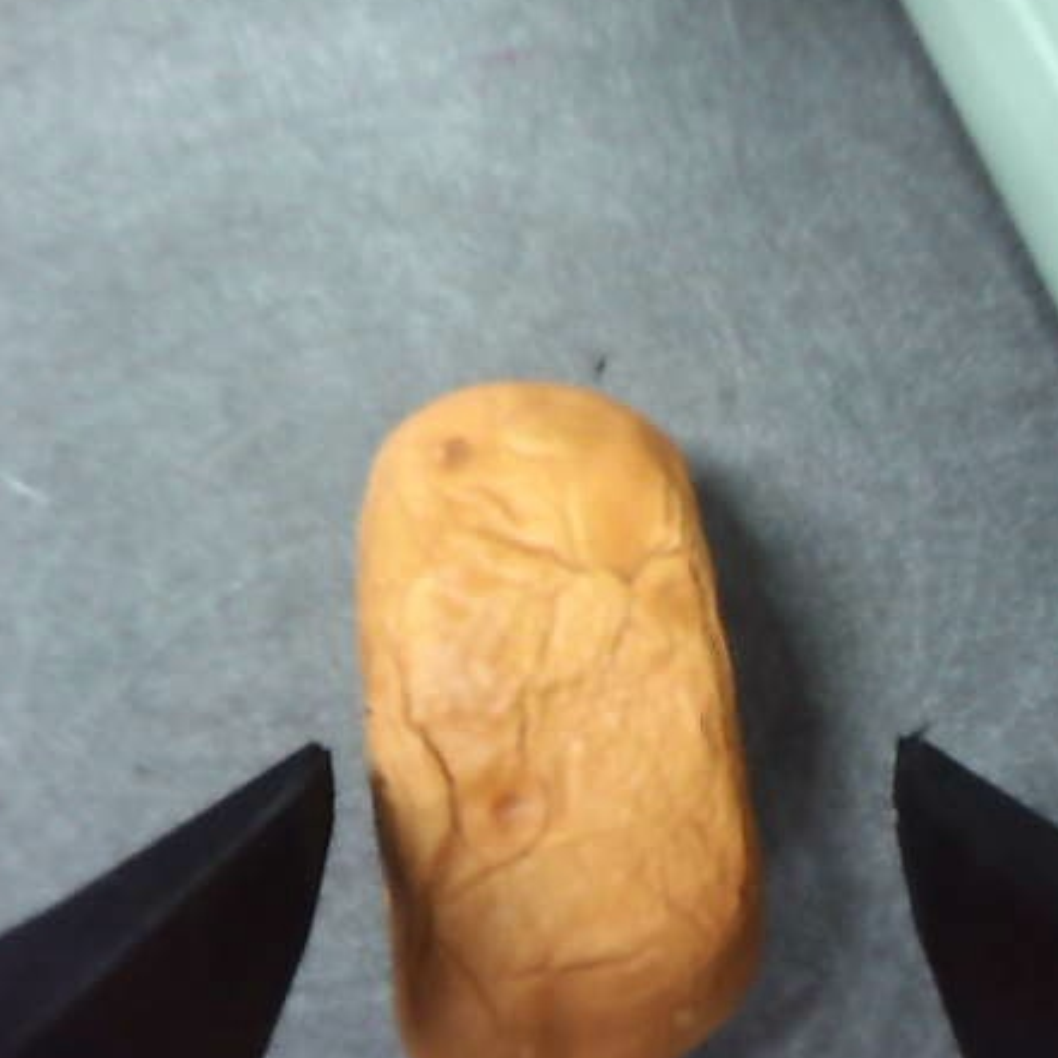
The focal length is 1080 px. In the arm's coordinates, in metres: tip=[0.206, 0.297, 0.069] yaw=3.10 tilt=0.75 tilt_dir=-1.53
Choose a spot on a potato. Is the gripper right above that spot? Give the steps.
Potato: at (557, 737)
Going straight down, the gripper lands at: (620, 777)
Error right in the picture ≈ -0.007 m
Error up in the picture ≈ 0.004 m
Picture right, in the arm's axes = (cos(yaw), sin(yaw)) = (cos(3.10), sin(3.10)) = (-0.999, 0.042)
Picture up, in the arm's axes = (-sin(yaw), cos(yaw)) = (-0.042, -0.999)
Move = error right · picture right + error up · picture up = -0.007 · (-0.999, 0.042) + 0.004 · (-0.042, -0.999) = (0.007, -0.004) m
Goal = tip + move = (0.206, 0.297) + (0.007, -0.004) = (0.213, 0.293) m
Distance to move = √(0.007² + (-0.004)²) = 0.008 m
Lined up (within 0.02 m)? 0.008 < 0.02, so yes
